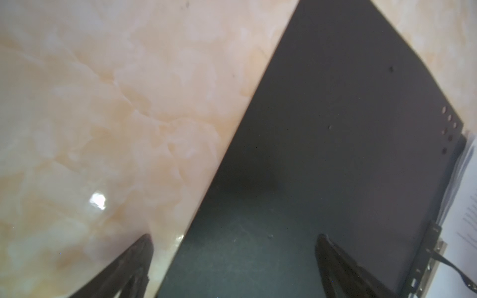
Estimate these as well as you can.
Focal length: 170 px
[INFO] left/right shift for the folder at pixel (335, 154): 8.5 cm to the right.
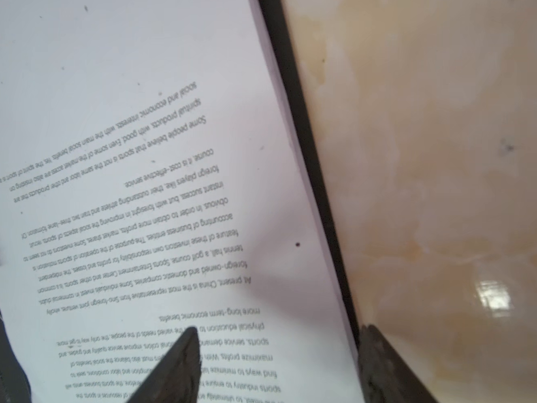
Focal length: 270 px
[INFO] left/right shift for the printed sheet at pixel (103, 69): 7.8 cm to the left.
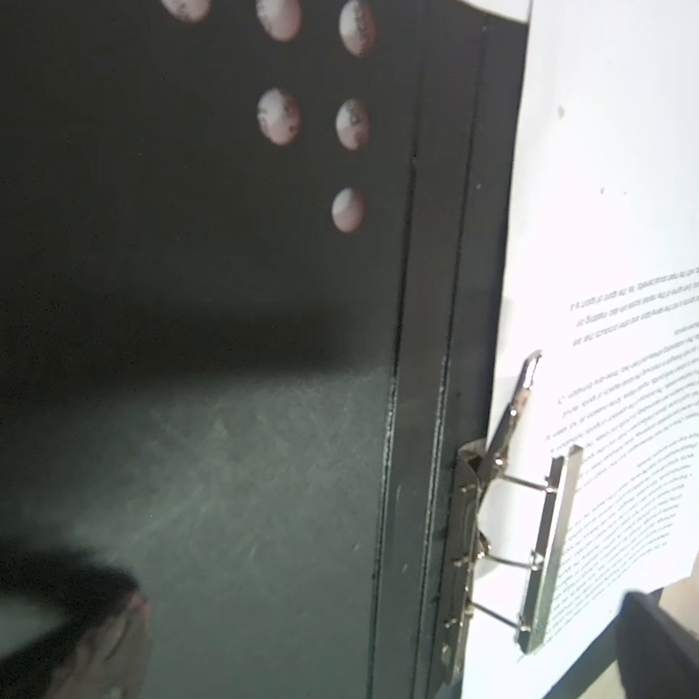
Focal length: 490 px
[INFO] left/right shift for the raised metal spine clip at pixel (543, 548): 5.2 cm to the right.
